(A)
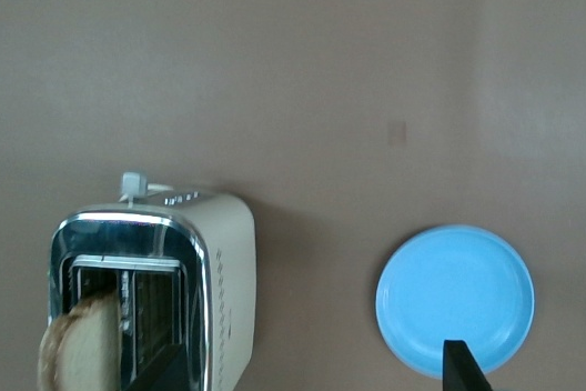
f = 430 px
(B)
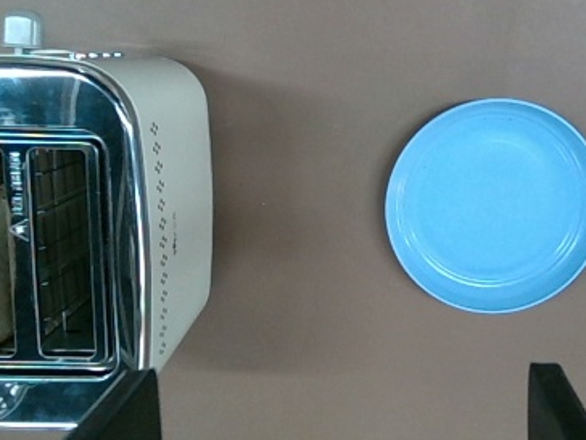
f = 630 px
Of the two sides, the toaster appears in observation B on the left.
